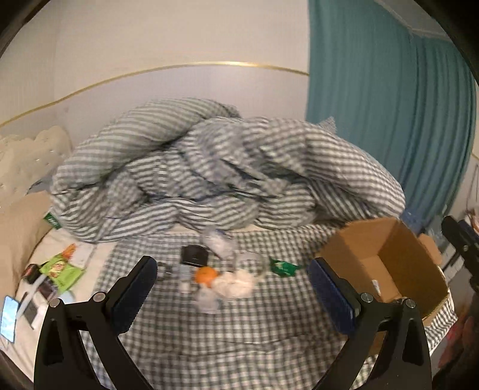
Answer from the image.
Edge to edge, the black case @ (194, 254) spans 2.8 inches.
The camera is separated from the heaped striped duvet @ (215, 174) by 18.1 inches.
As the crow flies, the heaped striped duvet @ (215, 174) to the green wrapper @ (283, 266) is 11.2 inches.
